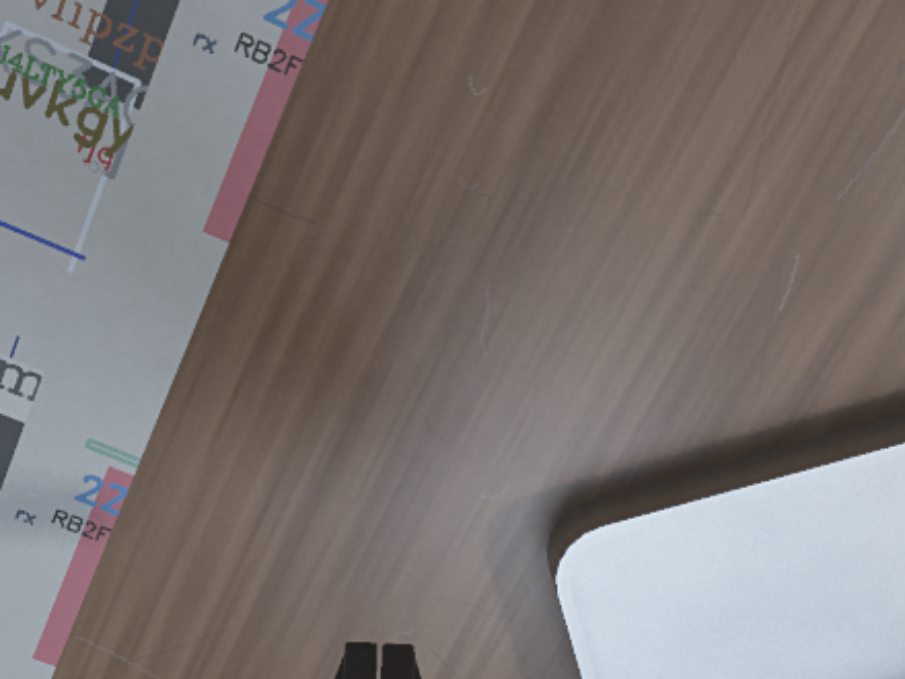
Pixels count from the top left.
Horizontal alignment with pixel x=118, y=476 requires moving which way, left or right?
Left.
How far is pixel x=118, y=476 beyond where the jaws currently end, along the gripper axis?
47 millimetres.
